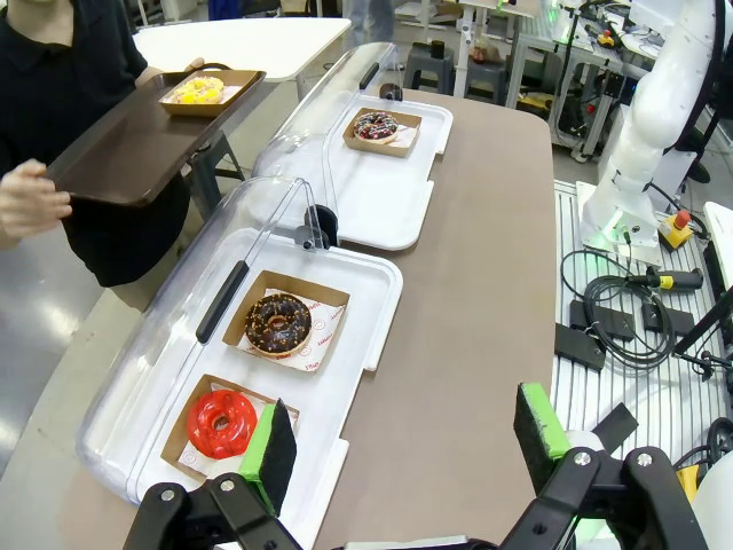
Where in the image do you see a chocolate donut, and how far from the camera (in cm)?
[277,322], 55.7 cm

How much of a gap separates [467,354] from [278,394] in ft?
0.86

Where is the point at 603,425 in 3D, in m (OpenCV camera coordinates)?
(0.414, 0.252, 0.613)

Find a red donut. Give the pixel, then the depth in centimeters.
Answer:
[221,423], 47.6 centimeters

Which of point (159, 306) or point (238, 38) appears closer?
point (159, 306)

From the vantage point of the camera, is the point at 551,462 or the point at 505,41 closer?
the point at 551,462

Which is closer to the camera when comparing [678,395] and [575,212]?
[678,395]

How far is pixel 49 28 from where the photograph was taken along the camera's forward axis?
0.38m

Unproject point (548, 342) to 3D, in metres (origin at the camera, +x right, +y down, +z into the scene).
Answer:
(0.270, 0.090, 0.572)

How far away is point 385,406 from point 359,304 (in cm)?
15.4

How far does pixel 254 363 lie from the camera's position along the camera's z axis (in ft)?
1.79

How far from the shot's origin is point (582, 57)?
5.510 ft

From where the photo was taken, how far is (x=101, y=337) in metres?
1.51

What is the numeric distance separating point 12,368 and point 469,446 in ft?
6.49

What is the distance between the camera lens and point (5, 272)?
1.71 metres

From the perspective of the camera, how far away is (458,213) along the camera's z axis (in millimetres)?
725

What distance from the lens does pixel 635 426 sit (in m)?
0.60

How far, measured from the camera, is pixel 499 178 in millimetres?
787

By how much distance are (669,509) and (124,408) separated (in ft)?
1.36
